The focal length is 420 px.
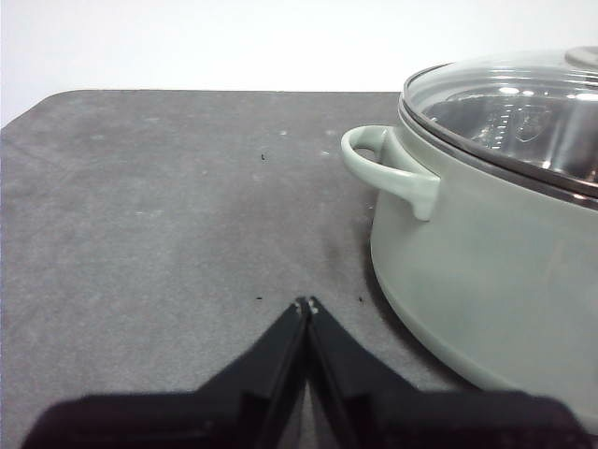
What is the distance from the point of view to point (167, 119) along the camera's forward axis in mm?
609

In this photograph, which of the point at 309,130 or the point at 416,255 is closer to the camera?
the point at 416,255

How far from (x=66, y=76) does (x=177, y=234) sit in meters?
0.516

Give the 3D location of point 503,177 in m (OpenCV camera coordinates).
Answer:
(0.082, -0.020, 0.176)

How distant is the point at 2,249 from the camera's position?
34.6 centimetres

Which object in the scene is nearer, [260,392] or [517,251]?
[260,392]

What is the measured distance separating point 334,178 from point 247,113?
0.240 metres

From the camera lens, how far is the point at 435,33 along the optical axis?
28.23 inches

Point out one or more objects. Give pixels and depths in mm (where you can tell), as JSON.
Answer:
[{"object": "glass lid", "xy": [513, 108]}, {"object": "steamer", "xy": [467, 270], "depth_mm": 204}]

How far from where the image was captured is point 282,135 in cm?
56.7

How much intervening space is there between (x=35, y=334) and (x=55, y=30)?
593 mm

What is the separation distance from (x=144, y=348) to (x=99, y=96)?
0.567 metres

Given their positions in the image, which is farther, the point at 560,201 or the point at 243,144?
the point at 243,144

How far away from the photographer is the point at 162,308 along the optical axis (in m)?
0.295

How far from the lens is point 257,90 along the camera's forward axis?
29.21 inches

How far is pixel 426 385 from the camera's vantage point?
0.248m

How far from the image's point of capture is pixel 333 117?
0.632 m

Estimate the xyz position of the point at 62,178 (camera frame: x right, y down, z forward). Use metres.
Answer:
(-0.258, -0.050, 0.451)
